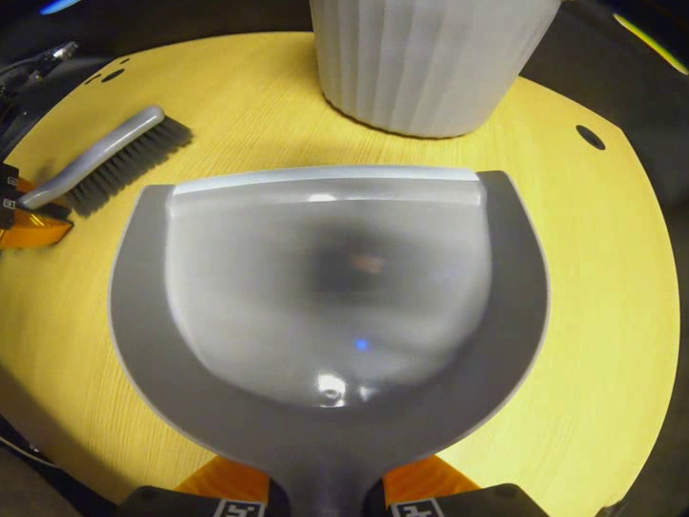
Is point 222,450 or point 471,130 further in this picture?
point 471,130

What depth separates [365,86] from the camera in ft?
0.70

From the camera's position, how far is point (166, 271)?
0.17m

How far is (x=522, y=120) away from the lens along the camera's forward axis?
28.5 centimetres

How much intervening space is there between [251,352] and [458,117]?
0.858 ft

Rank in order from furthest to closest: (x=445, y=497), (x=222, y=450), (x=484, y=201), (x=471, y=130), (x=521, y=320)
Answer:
(x=471, y=130), (x=484, y=201), (x=521, y=320), (x=222, y=450), (x=445, y=497)

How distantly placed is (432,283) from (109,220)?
11.47 inches

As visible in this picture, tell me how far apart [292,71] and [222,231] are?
300 millimetres

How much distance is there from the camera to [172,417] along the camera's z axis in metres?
0.09

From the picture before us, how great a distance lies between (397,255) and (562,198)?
8.17 inches

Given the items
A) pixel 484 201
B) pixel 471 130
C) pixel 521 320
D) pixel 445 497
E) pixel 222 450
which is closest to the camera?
pixel 445 497

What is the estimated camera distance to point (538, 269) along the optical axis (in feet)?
0.44

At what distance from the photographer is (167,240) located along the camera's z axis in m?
0.17

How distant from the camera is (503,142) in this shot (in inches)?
10.45

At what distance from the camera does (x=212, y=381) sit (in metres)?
0.14

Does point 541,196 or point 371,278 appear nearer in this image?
point 371,278

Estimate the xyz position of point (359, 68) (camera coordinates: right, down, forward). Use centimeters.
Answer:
(1.5, -17.1, 19.7)

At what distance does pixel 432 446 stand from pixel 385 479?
26 mm

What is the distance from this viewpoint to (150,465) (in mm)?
143

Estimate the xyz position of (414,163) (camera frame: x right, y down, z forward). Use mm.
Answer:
(61, -94, 251)

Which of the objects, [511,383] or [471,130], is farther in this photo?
[471,130]

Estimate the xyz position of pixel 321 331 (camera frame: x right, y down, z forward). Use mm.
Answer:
(-12, 45, 162)

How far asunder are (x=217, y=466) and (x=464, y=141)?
330 mm
